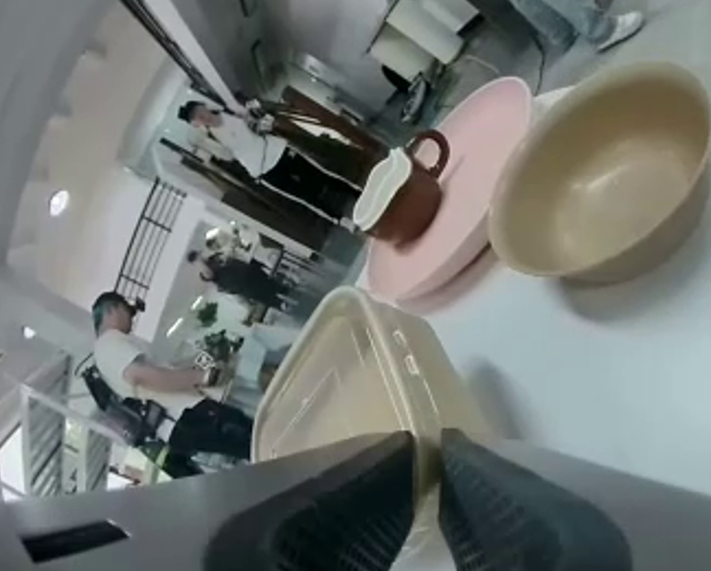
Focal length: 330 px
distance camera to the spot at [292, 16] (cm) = 447
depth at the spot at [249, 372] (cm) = 195
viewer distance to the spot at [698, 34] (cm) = 72
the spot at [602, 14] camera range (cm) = 117
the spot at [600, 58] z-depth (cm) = 127
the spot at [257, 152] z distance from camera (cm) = 246
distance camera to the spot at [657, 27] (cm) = 94
